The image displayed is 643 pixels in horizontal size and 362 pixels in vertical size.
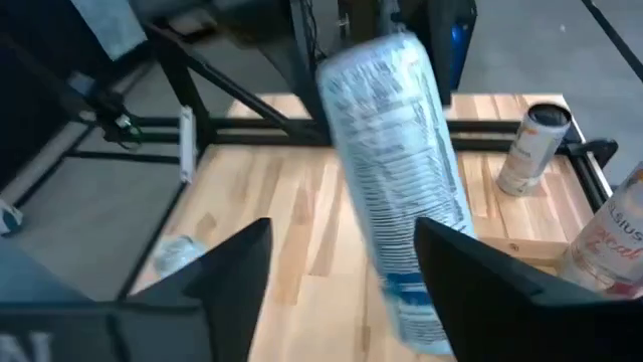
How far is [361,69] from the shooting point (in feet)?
0.460

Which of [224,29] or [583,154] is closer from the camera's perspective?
[224,29]

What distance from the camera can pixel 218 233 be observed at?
1.894 ft

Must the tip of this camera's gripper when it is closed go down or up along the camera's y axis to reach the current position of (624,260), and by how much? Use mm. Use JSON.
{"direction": "down", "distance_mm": 40}

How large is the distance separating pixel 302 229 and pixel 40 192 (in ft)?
6.949

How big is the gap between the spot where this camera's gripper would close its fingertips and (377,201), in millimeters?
48

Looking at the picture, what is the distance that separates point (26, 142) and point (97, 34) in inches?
34.38

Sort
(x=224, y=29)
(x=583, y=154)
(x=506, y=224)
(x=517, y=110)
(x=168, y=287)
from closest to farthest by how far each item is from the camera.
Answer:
(x=168, y=287), (x=224, y=29), (x=506, y=224), (x=583, y=154), (x=517, y=110)

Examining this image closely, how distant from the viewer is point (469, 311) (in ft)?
0.247

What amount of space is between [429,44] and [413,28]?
1.9cm

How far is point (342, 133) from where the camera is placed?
6.08 inches

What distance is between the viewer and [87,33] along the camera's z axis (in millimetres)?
2232

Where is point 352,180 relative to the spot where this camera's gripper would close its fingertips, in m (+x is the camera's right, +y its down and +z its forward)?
(0.006, -0.017, 0.053)

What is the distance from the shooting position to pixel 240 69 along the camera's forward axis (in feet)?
8.488

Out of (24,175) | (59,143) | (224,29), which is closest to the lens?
(224,29)

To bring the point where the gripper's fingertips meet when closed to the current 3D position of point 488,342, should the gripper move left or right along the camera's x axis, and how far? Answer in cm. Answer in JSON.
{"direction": "right", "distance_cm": 2.6}

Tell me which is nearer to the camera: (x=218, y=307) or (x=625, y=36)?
(x=218, y=307)

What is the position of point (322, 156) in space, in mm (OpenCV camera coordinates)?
(7, -44, 674)

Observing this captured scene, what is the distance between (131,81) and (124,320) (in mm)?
2990

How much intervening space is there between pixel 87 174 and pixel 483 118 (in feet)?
7.158

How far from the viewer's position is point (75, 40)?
2172mm

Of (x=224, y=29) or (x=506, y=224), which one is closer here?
(x=224, y=29)

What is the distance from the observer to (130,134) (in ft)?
2.528

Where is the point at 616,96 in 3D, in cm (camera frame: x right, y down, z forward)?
(172.6, -47.4, 186.8)

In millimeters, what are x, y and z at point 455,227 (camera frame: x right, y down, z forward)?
(63, 23, 149)

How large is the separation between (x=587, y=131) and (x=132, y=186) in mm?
2524

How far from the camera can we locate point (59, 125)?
218.4cm
